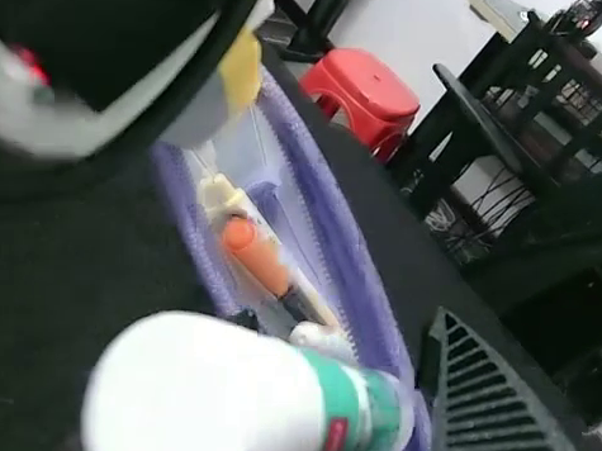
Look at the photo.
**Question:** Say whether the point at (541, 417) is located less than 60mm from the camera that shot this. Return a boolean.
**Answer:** False

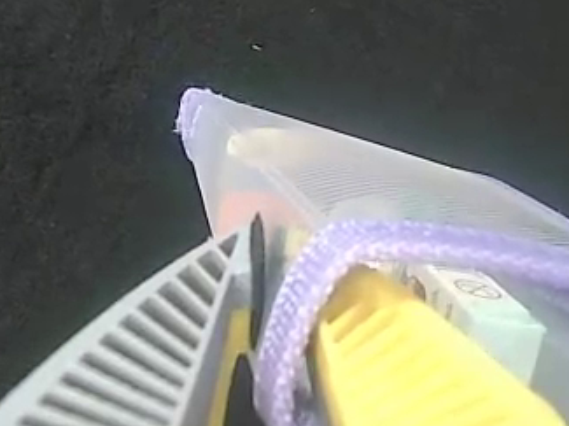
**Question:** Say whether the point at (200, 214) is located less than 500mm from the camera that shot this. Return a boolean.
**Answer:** True

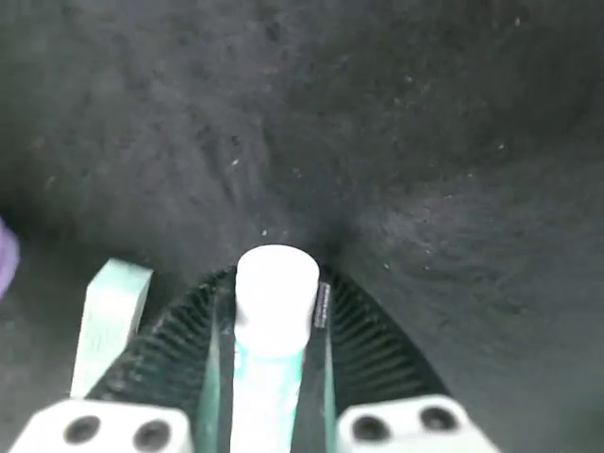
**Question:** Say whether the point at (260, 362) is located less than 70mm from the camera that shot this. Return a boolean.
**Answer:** False

